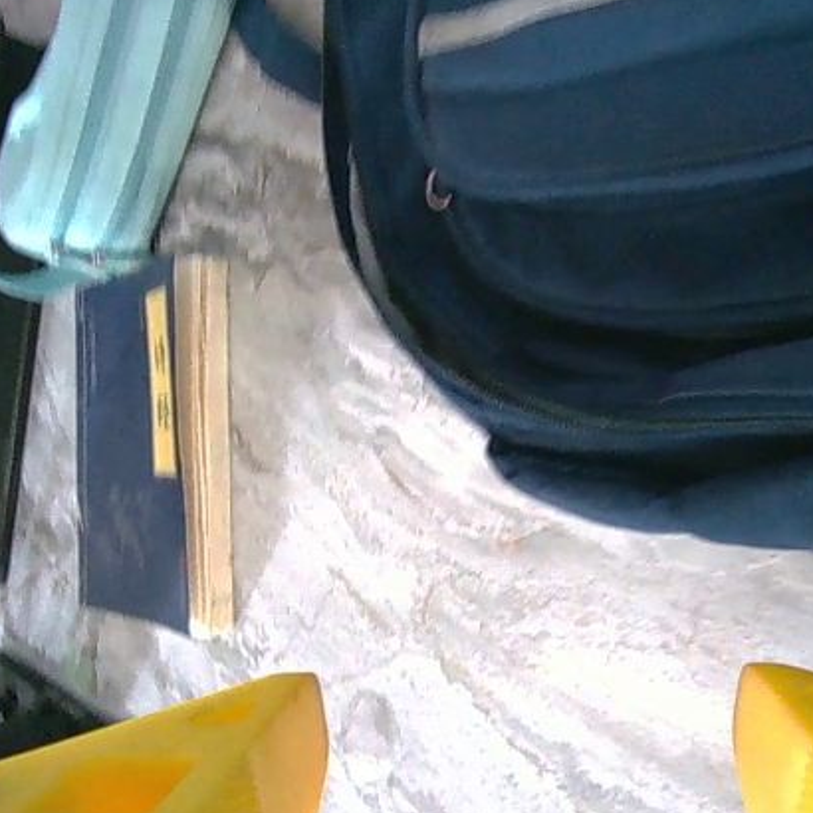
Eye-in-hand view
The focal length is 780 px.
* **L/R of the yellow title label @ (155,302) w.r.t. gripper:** Left
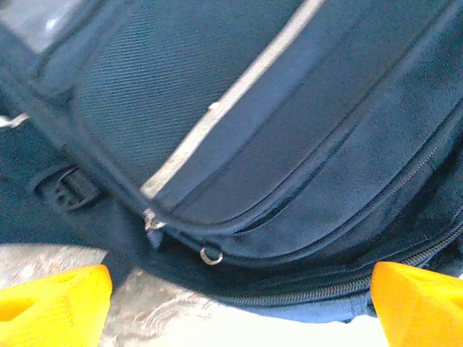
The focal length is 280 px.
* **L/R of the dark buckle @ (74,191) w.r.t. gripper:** Left
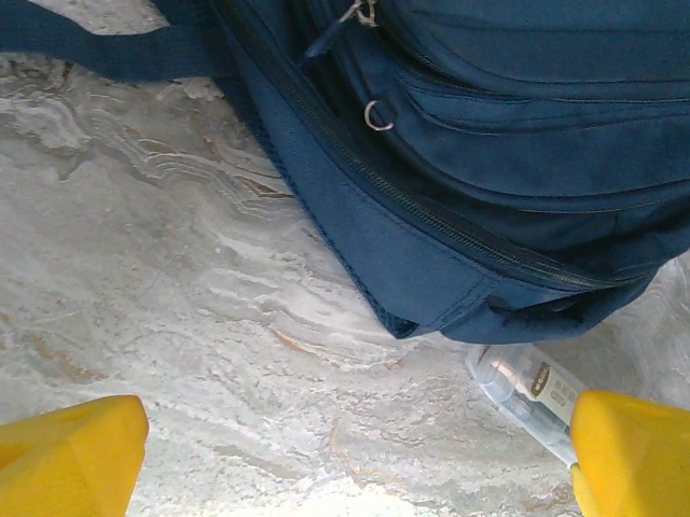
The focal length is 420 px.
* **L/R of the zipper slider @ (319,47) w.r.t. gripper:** Left
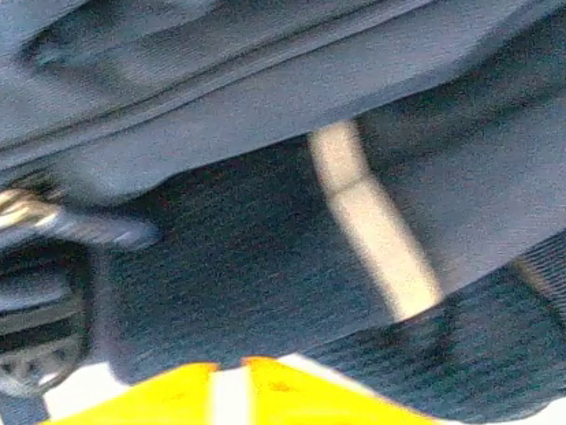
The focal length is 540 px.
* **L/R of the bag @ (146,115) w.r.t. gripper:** Left
